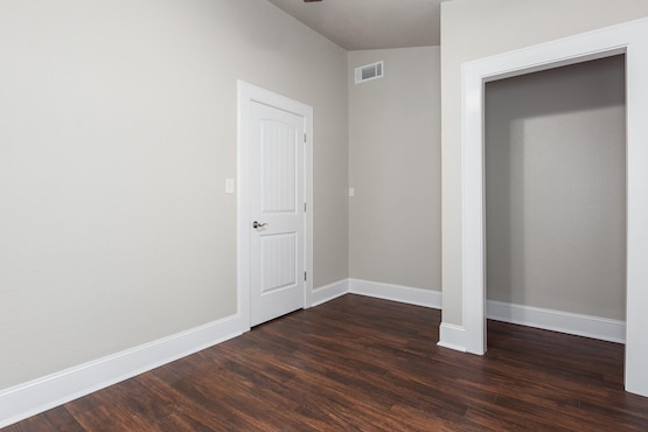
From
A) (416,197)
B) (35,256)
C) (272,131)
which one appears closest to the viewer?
(35,256)

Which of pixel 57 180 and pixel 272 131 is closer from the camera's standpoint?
pixel 57 180

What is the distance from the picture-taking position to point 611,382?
91.0 inches

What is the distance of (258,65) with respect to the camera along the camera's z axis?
3174 mm

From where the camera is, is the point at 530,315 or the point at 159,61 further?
the point at 530,315

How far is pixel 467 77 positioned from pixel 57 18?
2761mm

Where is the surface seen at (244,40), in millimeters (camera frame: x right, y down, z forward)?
(-698, -1543, 3037)

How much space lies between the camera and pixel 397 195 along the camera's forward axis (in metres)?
4.14

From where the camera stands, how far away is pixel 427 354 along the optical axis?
8.91 feet

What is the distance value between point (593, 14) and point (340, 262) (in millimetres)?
3187

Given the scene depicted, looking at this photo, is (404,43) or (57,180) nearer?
(57,180)

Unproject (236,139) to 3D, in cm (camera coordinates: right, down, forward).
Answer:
(-76, -66, 300)

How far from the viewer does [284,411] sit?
6.47 ft

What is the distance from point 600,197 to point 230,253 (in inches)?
125

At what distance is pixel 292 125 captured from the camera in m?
3.59

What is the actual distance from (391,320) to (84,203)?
274cm

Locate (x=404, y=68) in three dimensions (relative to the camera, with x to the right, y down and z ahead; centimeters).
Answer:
(91, -169, 399)

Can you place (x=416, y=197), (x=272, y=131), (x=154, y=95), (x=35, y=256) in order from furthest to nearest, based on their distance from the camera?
(x=416, y=197), (x=272, y=131), (x=154, y=95), (x=35, y=256)

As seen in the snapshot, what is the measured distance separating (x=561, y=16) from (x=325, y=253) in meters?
2.95

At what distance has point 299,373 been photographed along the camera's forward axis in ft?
7.89

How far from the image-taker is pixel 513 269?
345 cm

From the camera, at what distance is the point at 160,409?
6.48ft

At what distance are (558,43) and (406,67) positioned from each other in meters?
1.78
